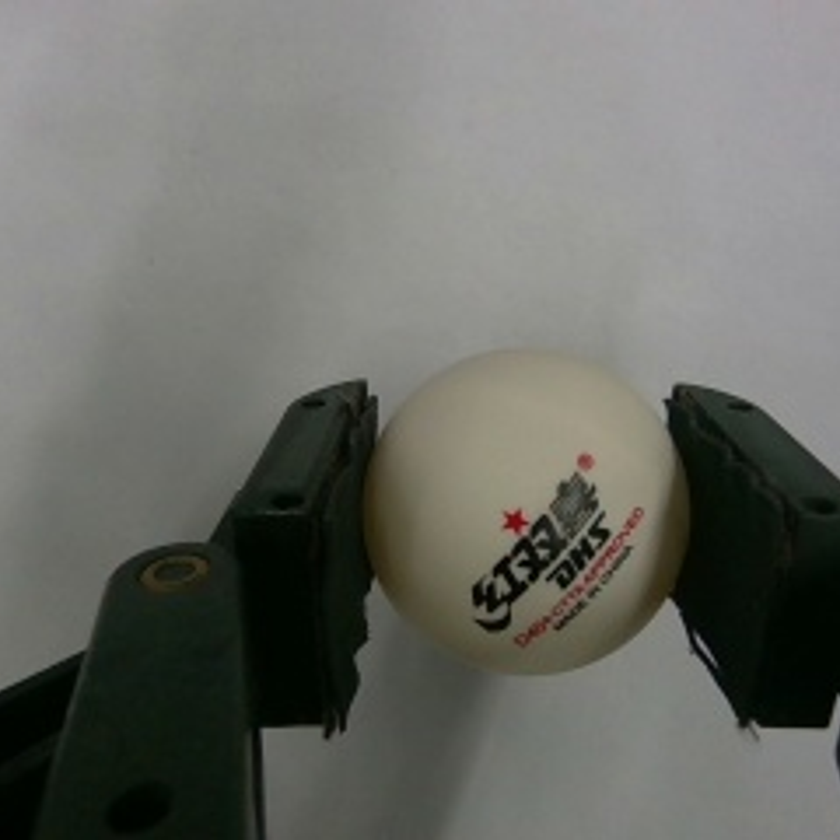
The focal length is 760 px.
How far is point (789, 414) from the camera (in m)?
0.147
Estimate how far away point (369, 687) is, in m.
0.141
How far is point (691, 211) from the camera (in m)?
0.146
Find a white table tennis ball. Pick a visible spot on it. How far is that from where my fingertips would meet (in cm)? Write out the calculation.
Where the fingertips would meet: at (512, 470), depth ≈ 11.4 cm
White table tennis ball: at (526, 509), depth ≈ 6.8 cm
Forward = object depth - fingertip depth = 6.8 - 11.4 = -4.6 cm
Right of the fingertips ≈ -0.3 cm
Down from the fingertips ≈ 0.0 cm
Straight-line distance = √(forward² + right² + down²) = √((-4.6)² + (-0.3)² + 0.0²) = 4.6 cm
